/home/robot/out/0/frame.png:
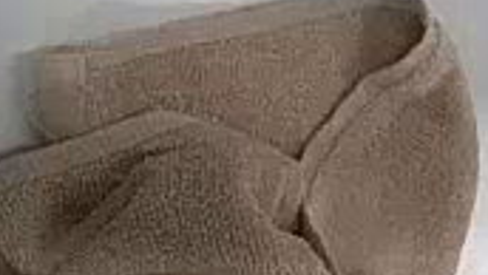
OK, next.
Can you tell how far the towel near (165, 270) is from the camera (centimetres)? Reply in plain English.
About 18.8 cm from the camera.
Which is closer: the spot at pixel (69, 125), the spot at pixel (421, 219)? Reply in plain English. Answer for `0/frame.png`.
The spot at pixel (69, 125) is the nearer one.
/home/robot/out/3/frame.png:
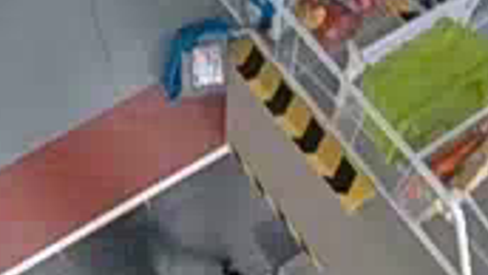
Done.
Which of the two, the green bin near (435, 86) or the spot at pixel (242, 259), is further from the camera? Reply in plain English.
My answer is the spot at pixel (242, 259).
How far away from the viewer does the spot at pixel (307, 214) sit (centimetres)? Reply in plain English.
Depth: 265.1 cm.
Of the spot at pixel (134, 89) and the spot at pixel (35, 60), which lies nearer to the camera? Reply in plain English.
The nearer one is the spot at pixel (35, 60).
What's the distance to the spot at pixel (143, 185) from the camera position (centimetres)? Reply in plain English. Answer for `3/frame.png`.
Roughly 301.6 cm.
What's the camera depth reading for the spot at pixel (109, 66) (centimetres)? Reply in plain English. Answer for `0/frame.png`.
19.8 cm, roughly.
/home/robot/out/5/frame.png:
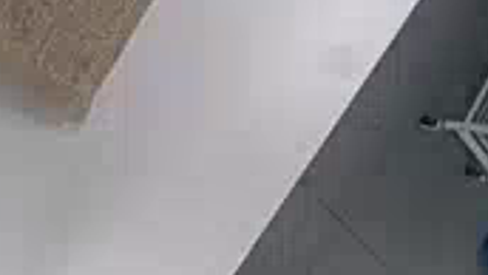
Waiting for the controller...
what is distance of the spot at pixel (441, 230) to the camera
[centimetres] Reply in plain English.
I'd say 174.1 cm.
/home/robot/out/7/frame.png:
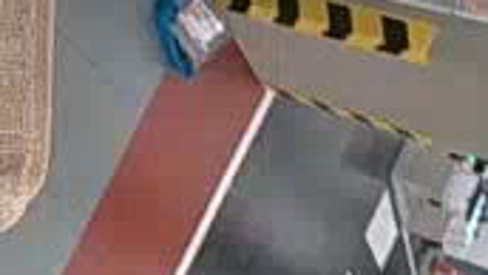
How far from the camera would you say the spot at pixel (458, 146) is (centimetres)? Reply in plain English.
The spot at pixel (458, 146) sits about 256.3 cm away.
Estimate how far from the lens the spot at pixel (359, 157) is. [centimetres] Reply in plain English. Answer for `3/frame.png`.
Maybe 174.7 cm.
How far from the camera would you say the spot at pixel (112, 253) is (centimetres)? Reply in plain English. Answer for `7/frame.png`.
About 229.0 cm from the camera.
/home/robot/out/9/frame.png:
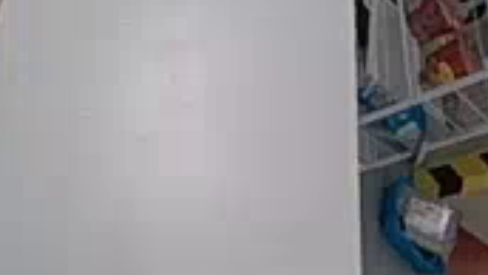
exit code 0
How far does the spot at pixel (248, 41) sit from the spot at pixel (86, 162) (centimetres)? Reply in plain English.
approx 14.7 cm
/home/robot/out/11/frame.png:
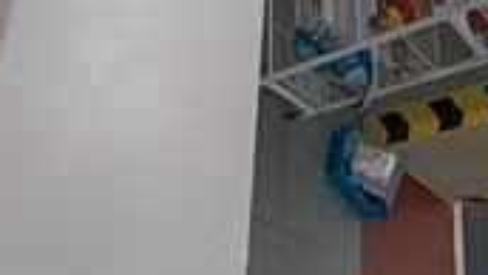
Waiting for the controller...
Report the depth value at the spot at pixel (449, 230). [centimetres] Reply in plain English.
That's 287.5 cm.
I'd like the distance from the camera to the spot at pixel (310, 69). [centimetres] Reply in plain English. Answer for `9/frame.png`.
40.4 cm from the camera.
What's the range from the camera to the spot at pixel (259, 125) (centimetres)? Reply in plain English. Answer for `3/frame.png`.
264.2 cm from the camera.
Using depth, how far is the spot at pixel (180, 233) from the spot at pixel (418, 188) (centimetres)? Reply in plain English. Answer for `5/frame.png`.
~144.5 cm
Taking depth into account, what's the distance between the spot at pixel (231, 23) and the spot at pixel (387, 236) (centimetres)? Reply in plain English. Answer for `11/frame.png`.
Just about 206.3 cm.
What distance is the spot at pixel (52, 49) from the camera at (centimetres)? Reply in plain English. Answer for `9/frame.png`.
Somewhere near 25.5 cm.
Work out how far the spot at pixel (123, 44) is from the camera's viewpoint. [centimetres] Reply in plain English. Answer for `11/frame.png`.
It's roughly 33.6 cm from the lens.
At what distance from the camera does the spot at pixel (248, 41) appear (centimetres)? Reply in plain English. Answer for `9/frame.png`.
Around 36.4 cm.
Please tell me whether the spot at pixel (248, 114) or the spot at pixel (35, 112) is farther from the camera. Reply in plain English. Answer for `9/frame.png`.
Farther: the spot at pixel (248, 114)
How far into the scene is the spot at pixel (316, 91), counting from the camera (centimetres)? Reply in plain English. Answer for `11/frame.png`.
Its depth is about 191.3 cm.
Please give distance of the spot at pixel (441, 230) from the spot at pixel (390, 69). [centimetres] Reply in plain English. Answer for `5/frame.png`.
50.1 cm
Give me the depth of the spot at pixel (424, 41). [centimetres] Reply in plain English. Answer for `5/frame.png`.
160.6 cm or so.
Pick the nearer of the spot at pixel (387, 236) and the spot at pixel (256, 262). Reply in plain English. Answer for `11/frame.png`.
The spot at pixel (256, 262) is the nearer one.
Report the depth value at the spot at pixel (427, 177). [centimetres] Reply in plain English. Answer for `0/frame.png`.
Roughly 27.0 cm from the viewpoint.
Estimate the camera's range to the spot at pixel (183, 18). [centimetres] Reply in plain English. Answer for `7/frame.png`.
204.9 cm.
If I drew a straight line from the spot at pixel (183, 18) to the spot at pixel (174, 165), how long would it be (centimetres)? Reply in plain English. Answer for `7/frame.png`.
I get 67.9 cm.
